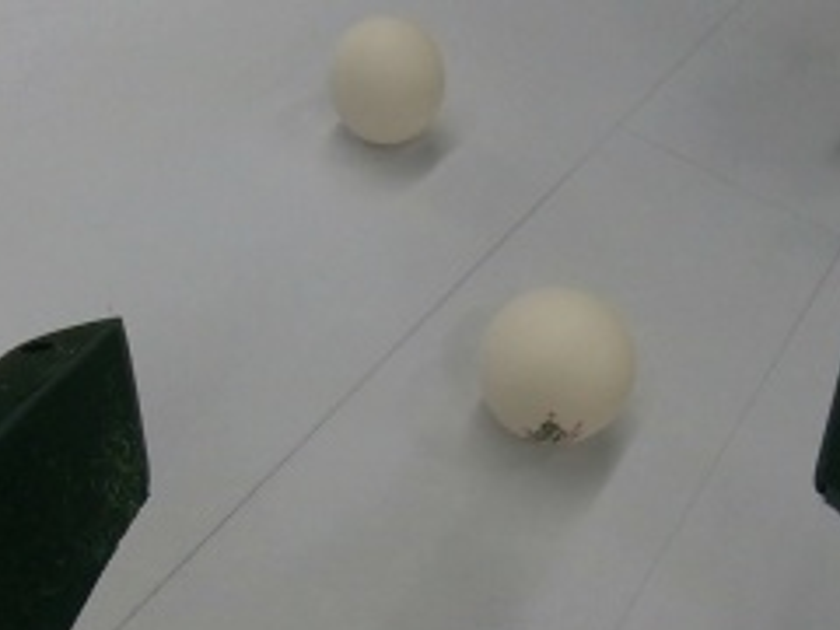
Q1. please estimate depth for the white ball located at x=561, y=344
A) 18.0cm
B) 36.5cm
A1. A

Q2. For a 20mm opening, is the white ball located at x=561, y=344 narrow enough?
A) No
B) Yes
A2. A

